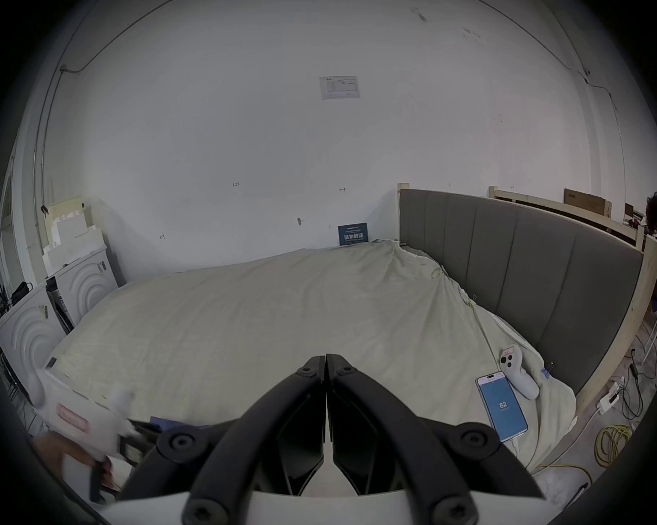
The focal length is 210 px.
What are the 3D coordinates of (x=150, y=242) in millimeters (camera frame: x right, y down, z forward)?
(-1299, -156, 1130)

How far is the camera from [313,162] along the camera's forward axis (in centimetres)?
108.9

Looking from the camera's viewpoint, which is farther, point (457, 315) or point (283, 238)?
point (283, 238)

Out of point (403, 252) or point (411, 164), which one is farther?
point (411, 164)

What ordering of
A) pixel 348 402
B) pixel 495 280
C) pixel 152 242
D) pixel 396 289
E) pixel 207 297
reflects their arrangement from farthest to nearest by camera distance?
pixel 152 242, pixel 207 297, pixel 396 289, pixel 495 280, pixel 348 402

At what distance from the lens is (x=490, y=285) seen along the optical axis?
450 mm

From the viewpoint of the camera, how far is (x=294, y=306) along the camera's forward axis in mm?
656

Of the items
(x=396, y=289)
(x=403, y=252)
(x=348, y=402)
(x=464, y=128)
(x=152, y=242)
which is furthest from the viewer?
(x=152, y=242)

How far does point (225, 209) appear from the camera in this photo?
3.700 feet

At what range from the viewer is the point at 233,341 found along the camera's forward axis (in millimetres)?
514

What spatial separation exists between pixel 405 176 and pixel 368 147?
0.942ft

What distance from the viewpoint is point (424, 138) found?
3.500ft

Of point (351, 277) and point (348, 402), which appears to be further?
point (351, 277)

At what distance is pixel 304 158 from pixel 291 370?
3.493 feet

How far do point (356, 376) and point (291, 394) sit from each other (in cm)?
2.8

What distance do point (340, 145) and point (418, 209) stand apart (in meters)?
0.577

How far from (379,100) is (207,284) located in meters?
1.418

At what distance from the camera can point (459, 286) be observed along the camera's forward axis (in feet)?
1.823

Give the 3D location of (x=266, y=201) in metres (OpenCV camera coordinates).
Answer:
(-0.364, -0.361, 1.139)

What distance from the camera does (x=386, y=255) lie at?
3.070 ft

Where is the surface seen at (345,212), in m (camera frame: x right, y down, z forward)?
(0.102, -0.298, 1.207)

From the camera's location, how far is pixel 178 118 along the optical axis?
866mm

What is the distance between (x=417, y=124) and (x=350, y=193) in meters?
0.645
